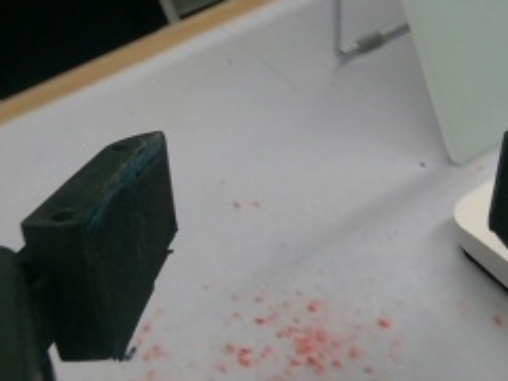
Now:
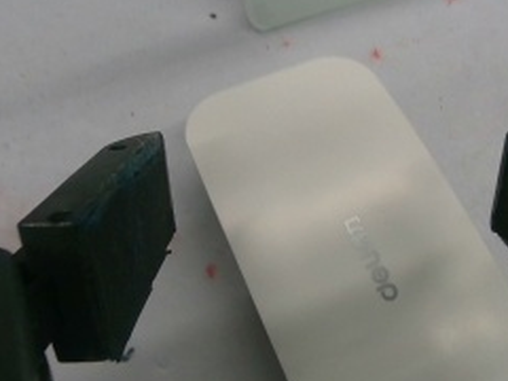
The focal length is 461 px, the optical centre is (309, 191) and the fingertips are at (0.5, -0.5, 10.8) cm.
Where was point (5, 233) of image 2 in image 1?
[341, 325]
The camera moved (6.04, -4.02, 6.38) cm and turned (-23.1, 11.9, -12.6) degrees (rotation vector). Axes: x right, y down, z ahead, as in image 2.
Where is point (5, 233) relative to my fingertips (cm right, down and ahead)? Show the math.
Same point in image 1: (341, 325)
Lens distortion: small
With the camera's turn undone = (341, 325) rotated by (23.1, -11.9, 12.6) degrees = (236, 130)
Shift in x = 236 - 5 = 231 px
Pixels from centre = 236 - 309 = -73 px
Depth = (focal length * move right - pixels from centre * move ahead) / shift = (461 * 6.04 - (-73) * 6.38) / 231 = (2784.44 - (-465.74)) / 231 = 3250.18 / 231 = 14.1 cm
Right of the camera = (x - centre x) * depth / focal length = (5 - 309) * 14.1 / 461 = -9.3 cm
Down from the camera = (y - centre y) * depth / focal length = (233 - 191) * 14.1 / 461 = 1.3 cm
Offset = (right, down, depth) - fingertips = (-9.3, 1.3, 14.1) - (0.5, -0.5, 10.8) = (-9.8, 1.8, 3.3) cm
Would closing now pinch that exact spot? no
